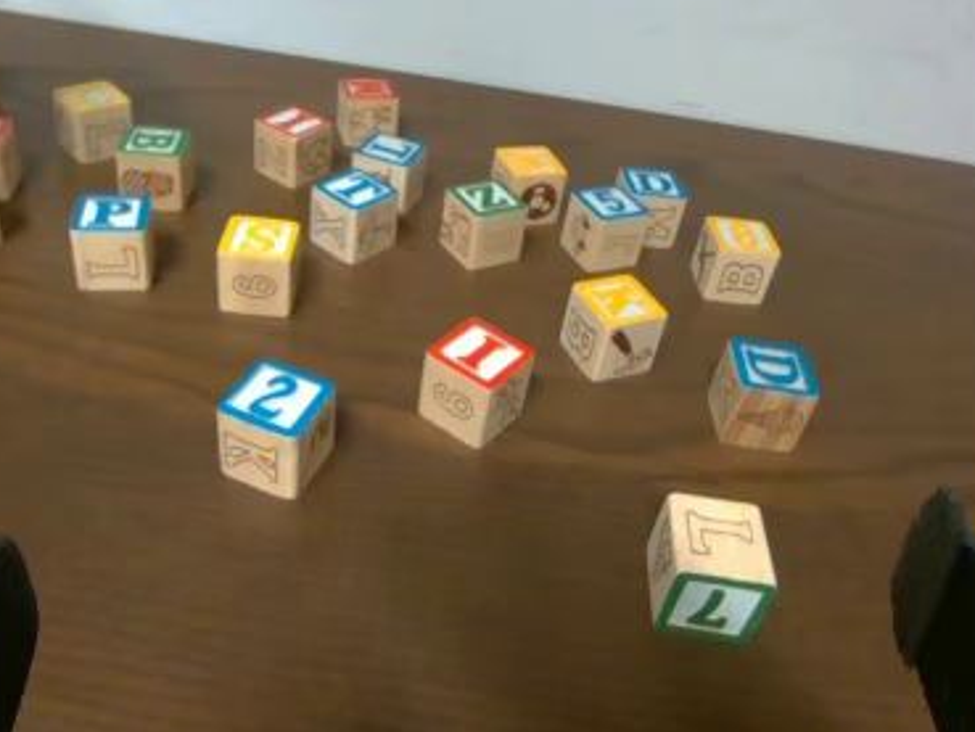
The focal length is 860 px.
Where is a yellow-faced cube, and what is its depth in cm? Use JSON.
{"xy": [262, 239], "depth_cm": 35.4}
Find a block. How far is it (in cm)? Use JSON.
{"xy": [281, 405], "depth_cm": 27.9}
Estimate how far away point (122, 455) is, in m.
0.293
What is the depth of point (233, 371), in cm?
33.3
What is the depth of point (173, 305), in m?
0.362
